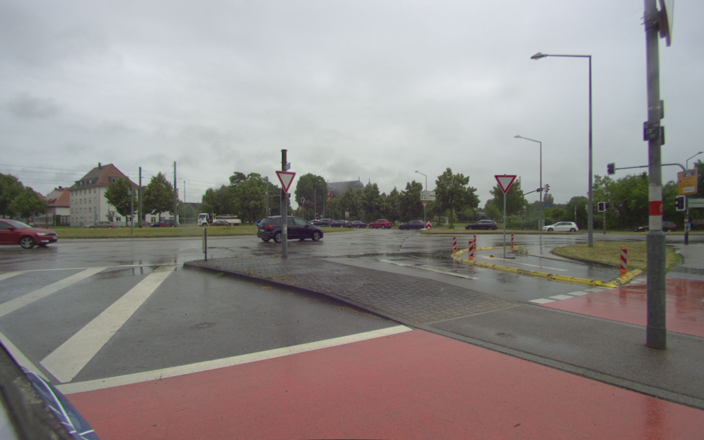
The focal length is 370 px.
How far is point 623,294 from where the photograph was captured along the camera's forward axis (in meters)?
9.42

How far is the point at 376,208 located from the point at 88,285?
233 feet

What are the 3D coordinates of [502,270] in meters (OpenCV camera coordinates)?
(4.54, 1.45, 10.62)

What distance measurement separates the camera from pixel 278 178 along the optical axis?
40.8ft

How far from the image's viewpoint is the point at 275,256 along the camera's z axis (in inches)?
510

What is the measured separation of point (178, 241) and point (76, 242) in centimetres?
586

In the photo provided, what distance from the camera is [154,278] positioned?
365 inches

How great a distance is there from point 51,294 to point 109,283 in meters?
1.28

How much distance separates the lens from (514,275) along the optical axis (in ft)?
33.4

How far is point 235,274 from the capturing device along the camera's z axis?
8.86 metres

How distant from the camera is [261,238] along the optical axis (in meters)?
20.8

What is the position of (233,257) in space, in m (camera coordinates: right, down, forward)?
(-3.89, 1.29, 12.63)

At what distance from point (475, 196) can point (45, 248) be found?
5878 centimetres

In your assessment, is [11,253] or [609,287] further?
[11,253]

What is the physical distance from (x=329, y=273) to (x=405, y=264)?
12.7 ft

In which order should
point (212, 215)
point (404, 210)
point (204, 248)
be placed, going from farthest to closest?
point (212, 215)
point (404, 210)
point (204, 248)

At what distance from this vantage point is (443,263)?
15.5 meters

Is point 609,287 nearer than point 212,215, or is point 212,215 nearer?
point 609,287

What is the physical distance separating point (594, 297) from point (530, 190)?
5.34 m

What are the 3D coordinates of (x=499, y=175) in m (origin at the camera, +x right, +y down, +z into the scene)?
(6.08, -1.66, 14.53)

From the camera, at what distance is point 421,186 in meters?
71.8

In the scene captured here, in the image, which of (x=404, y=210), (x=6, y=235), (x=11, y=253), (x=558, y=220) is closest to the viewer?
(x=11, y=253)
